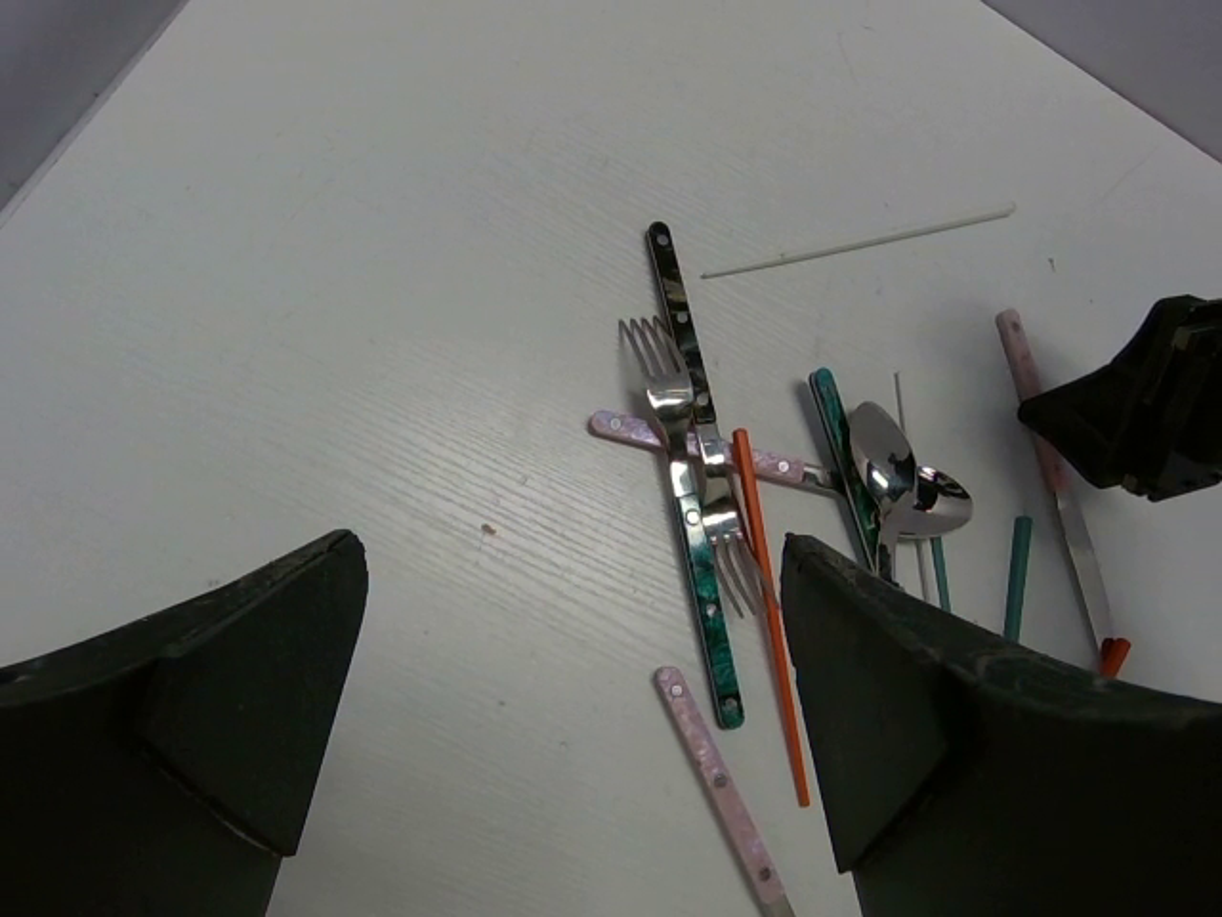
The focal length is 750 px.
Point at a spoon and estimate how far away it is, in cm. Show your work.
Pixel: (884, 459)
Edge pixels: (868, 494), (915, 484)
Apparent span = sqrt((915 - 868)**2 + (494 - 484)**2) = 48 px
Physical span ~ 2.6 cm
Distance = focal length * physical span / apparent span = 750 * 2.6 / 48 = 40.6 cm
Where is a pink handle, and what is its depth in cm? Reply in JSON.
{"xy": [732, 810], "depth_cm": 34.8}
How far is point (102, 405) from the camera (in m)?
0.320
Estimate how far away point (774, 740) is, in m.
0.367
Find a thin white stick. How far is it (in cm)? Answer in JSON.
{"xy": [1003, 211], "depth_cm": 48.1}
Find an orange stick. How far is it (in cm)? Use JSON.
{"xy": [745, 463], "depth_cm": 38.0}
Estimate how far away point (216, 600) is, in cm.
10.4
